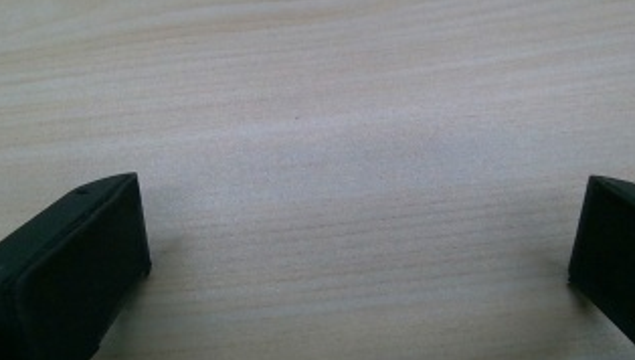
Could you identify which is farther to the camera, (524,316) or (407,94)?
(407,94)

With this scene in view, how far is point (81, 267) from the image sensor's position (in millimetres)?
68

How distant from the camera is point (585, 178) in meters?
0.108

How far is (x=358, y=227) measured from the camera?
0.103 m

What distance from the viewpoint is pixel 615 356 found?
0.090 m

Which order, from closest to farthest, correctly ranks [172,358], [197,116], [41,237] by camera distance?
[41,237] → [172,358] → [197,116]

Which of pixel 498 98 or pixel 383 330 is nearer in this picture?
pixel 383 330

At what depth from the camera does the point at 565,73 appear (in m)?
0.121

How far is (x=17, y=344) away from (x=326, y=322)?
0.056 meters

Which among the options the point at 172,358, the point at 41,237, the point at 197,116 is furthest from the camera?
the point at 197,116

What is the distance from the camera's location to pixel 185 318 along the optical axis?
95mm

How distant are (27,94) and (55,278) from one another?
0.262ft

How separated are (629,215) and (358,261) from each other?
52 mm

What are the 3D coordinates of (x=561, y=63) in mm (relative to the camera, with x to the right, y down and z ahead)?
(69, -33, 122)

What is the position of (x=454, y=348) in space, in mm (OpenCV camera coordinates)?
(28, 35, 92)

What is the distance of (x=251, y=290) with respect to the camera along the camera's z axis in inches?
3.82

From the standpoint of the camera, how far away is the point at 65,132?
0.114 m

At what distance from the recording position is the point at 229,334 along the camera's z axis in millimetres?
93

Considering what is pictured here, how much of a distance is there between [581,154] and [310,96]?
71 mm

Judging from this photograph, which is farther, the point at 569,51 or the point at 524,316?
the point at 569,51

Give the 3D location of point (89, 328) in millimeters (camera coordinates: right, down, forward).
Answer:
(-36, 24, 70)

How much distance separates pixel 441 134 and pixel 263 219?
5.0 cm

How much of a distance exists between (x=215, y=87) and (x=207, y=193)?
0.031m
